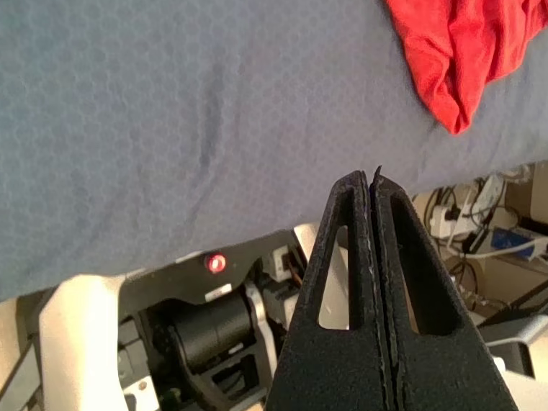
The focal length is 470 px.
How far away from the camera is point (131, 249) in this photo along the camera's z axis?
27.2 cm

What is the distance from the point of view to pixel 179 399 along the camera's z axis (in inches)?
29.04

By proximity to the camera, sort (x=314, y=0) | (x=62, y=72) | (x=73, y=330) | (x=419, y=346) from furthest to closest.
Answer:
(x=73, y=330), (x=314, y=0), (x=62, y=72), (x=419, y=346)

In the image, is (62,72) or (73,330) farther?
(73,330)

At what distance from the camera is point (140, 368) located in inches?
26.73

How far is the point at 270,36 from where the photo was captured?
25.5 cm

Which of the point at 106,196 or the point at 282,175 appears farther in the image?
the point at 282,175

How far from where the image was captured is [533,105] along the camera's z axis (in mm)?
426

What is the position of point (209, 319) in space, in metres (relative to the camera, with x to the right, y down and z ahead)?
(-0.095, 0.171, 0.713)

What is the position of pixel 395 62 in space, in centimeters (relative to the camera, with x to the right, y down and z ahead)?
(8.4, -9.9, 31.6)

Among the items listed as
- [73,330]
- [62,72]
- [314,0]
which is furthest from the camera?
[73,330]

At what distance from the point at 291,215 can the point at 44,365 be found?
0.426 metres

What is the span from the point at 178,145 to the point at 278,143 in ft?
0.216

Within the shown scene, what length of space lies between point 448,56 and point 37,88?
255mm

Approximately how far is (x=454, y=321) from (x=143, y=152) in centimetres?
18.7

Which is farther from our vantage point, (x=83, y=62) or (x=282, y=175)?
(x=282, y=175)

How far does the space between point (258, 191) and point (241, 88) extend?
6.8 centimetres

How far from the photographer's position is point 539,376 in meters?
0.437

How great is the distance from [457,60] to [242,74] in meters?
0.167

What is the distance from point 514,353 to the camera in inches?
16.96

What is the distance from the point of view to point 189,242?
297 mm

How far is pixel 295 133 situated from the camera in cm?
29.1

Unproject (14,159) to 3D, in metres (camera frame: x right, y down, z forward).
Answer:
(-0.106, -0.019, 0.204)
